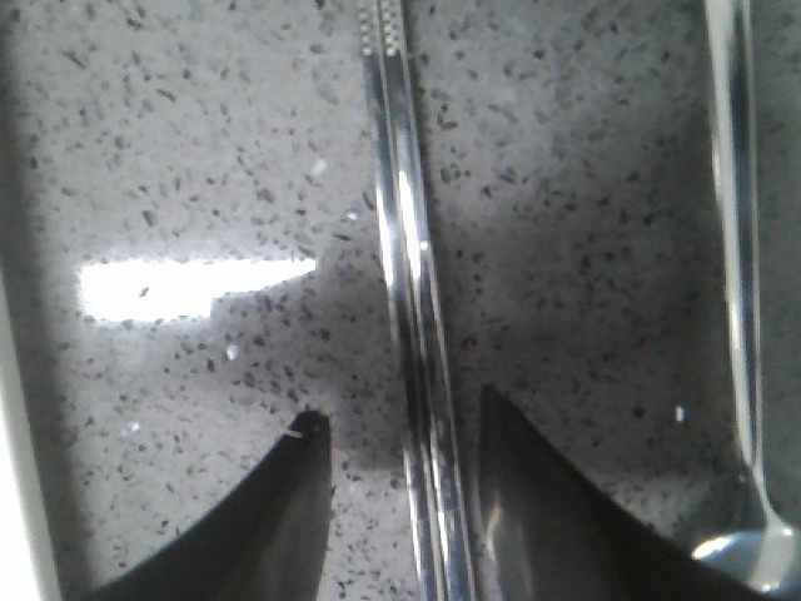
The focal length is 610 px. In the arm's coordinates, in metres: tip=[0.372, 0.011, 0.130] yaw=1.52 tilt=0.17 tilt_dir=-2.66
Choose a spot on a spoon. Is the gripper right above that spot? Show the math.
Spoon: pixel (757, 554)
Where the gripper would land: (418, 413)
Gap right in the image ≈ 0.075 m
Gap up in the image ≈ -0.034 m
Image right, in the arm's axes = (cos(yaw), sin(yaw)) = (cos(1.52), sin(1.52)) = (0.051, 0.999)
Image up, in the arm's axes = (-sin(yaw), cos(yaw)) = (-0.999, 0.051)
Move = gap right · image right + gap up · image up = 0.075 · (0.051, 0.999) + (-0.034) · (-0.999, 0.051) = (0.038, 0.073) m
Target = tip + move = (0.372, 0.011) + (0.038, 0.073) = (0.410, 0.084) m
Length of the move = √(0.038² + 0.073²) = 0.082 m
Lined up (within 0.02 m)? 0.082 ≥ 0.02, so no
